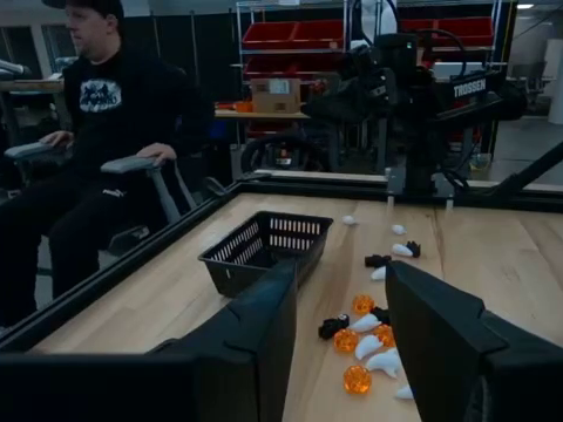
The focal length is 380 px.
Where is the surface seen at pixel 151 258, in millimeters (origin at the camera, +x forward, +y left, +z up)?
(547, 179, -66)

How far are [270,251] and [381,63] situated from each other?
35.5 cm

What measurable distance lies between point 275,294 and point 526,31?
545.7 cm

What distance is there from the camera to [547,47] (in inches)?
162.98

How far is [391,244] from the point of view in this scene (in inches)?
21.76

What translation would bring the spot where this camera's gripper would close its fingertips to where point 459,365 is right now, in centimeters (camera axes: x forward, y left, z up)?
(-4.3, -1.2, -0.8)

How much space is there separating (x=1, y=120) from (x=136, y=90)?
3.102 m

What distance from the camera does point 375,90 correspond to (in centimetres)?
54.4

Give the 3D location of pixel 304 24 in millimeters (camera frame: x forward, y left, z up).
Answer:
(4199, -261, 2070)

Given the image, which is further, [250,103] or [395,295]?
[250,103]

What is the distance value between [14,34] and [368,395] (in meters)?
5.425

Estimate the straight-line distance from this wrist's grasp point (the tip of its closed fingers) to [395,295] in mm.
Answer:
15

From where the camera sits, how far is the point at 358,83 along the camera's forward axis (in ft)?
1.840

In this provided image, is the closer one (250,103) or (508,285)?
(508,285)

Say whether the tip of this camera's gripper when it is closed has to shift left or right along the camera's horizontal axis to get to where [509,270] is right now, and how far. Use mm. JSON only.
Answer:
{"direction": "right", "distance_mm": 276}

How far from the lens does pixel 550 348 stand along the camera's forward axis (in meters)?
0.057

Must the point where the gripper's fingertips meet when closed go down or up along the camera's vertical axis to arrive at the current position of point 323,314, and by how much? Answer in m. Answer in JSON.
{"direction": "down", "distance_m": 0.090}

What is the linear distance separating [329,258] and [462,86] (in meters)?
0.422

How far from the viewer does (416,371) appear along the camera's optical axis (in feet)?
0.275

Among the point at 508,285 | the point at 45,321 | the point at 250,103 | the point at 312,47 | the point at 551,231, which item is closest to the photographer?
the point at 45,321

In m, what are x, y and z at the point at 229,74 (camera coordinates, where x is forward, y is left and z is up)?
(4.378, 0.579, 1.547)

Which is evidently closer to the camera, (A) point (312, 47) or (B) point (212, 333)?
(B) point (212, 333)

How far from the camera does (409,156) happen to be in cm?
69.5

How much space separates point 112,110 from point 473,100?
1.043 m

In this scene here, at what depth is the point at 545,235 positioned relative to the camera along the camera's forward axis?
55.8 centimetres

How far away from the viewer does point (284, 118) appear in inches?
111.90

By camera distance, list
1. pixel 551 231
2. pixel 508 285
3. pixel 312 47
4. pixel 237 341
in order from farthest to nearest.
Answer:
pixel 312 47 > pixel 551 231 > pixel 508 285 > pixel 237 341
